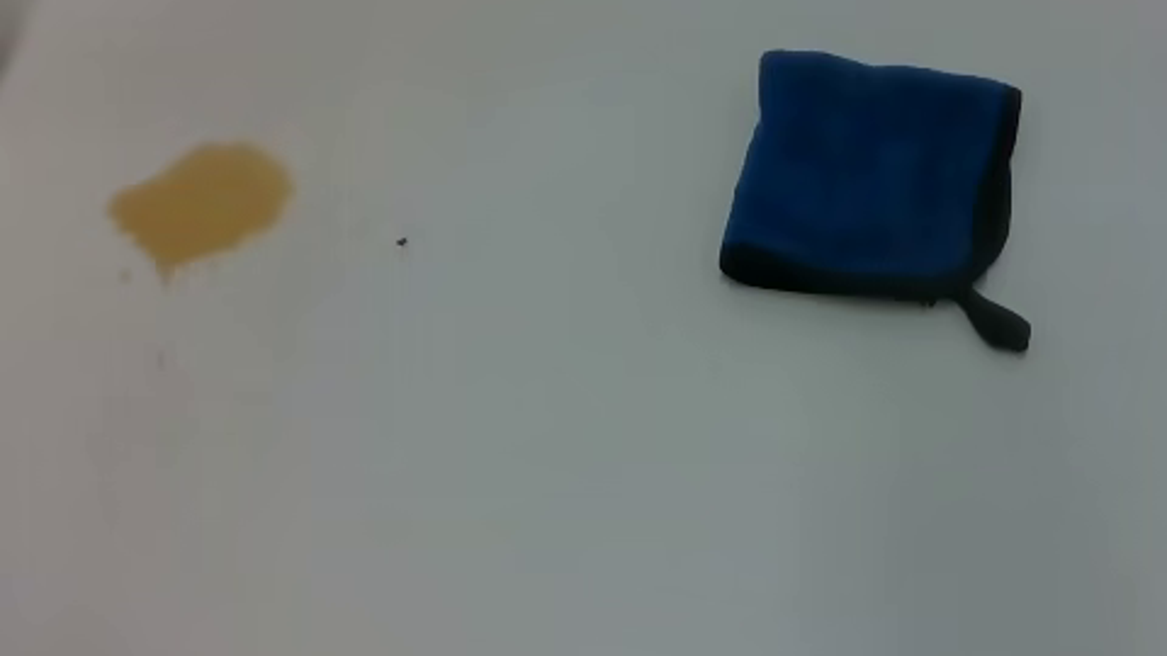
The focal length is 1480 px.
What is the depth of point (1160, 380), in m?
0.552
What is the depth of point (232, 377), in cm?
55.8
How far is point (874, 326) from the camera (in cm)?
56.7
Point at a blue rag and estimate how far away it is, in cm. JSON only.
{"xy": [874, 176], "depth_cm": 59.0}
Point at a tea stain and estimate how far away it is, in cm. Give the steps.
Pixel: (203, 200)
Opposite edges: (136, 244), (278, 160)
Apparent size = √((278 − 136)² + (244 − 160)²) = 165 px
Physical size ≈ 6.5 cm
Depth = focal length × physical size / apparent size = 1480 × 6.5 / 165 = 58.3 cm
